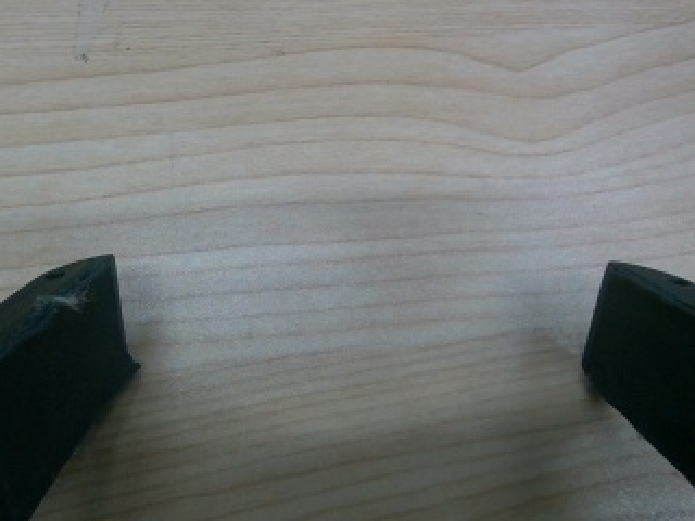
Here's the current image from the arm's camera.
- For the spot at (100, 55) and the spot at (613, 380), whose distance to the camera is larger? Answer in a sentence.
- For the spot at (100, 55) versus the spot at (613, 380), the deeper object is the spot at (100, 55).
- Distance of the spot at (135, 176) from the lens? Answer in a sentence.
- From the lens, the spot at (135, 176) is about 4.4 inches away.
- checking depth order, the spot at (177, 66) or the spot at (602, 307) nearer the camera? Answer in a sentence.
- Between the spot at (177, 66) and the spot at (602, 307), the lens is nearest to the spot at (602, 307).
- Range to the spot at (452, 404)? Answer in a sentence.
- The camera is separated from the spot at (452, 404) by 3.8 inches.
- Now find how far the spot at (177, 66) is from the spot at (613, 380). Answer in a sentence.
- From the spot at (613, 380) to the spot at (177, 66) it is 5.0 inches.
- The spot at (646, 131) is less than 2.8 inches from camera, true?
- no
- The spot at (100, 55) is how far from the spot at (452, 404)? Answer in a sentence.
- The straight-line distance between the spot at (452, 404) and the spot at (100, 55) is 5.1 inches.
